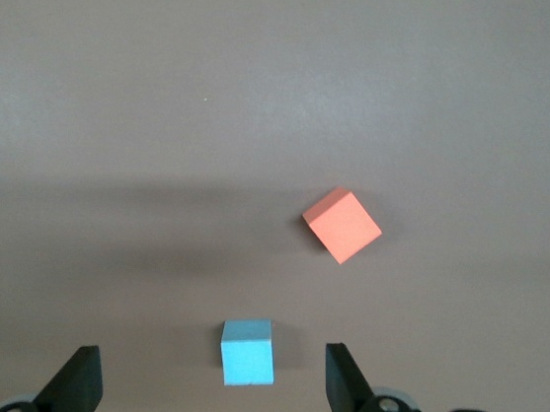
the light blue block located at (247, 337)_width: 2.4 inches.
camera depth of the red block located at (339, 219): 16.7 inches.
camera range to the light blue block located at (247, 337): 18.7 inches.
